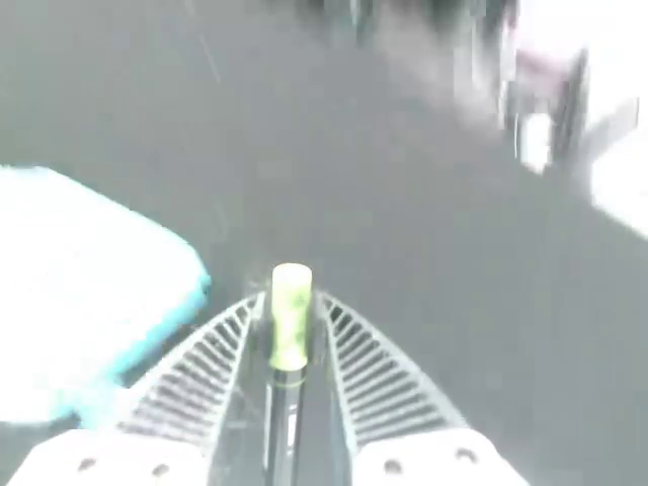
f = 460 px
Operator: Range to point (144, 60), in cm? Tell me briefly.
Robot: The range from the camera to point (144, 60) is 39 cm.
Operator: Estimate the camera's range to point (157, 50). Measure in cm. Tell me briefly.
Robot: The depth of point (157, 50) is 40 cm.
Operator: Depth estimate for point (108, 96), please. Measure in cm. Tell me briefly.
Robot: The camera is separated from point (108, 96) by 37 cm.
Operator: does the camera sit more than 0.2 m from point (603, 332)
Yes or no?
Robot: Yes.
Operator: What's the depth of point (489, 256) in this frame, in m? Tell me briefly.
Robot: Along the camera's viewing axis, point (489, 256) is 0.39 m out.
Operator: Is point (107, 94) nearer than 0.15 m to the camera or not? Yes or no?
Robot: No.
